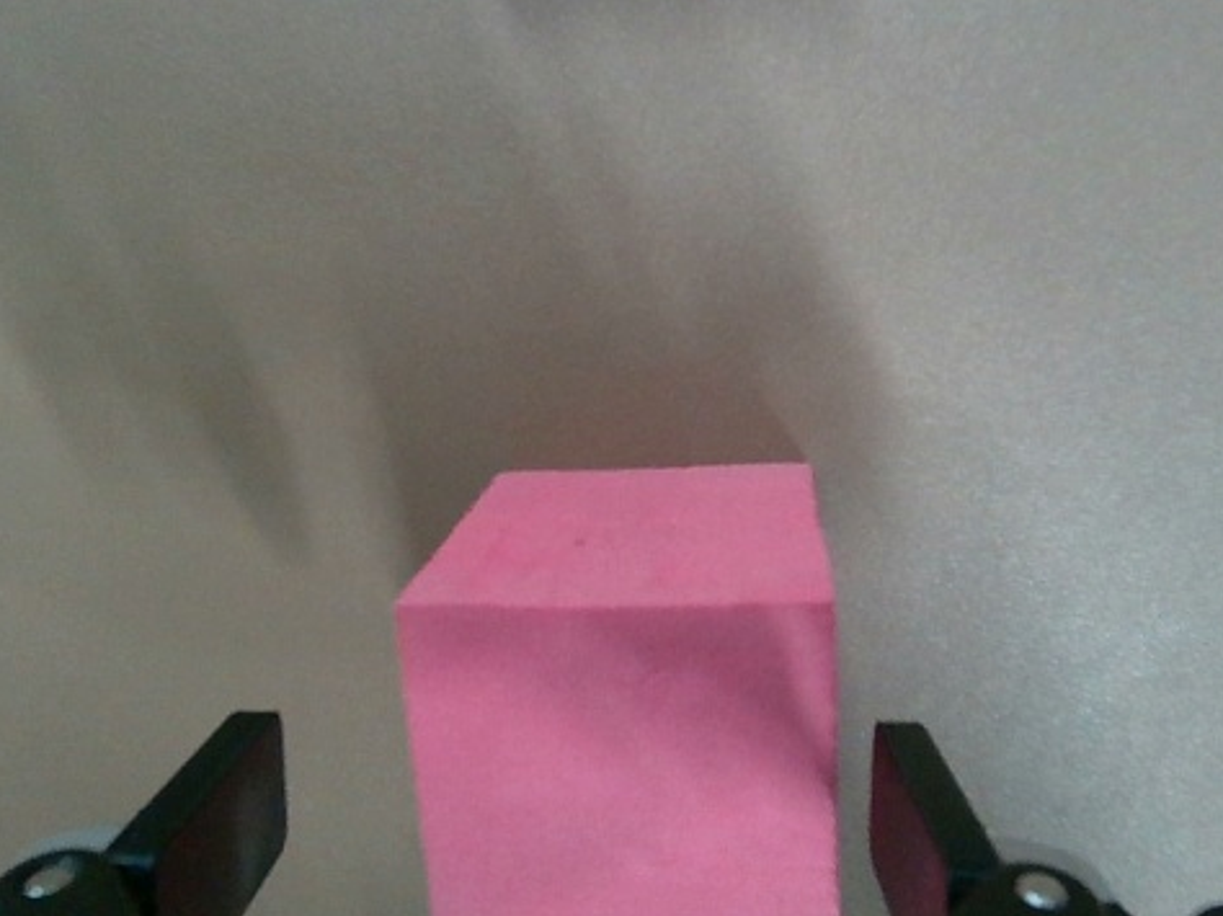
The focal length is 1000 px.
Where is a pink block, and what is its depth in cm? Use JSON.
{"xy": [620, 630], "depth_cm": 13.2}
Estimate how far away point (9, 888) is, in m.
0.104
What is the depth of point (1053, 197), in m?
0.171
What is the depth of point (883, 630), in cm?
19.1
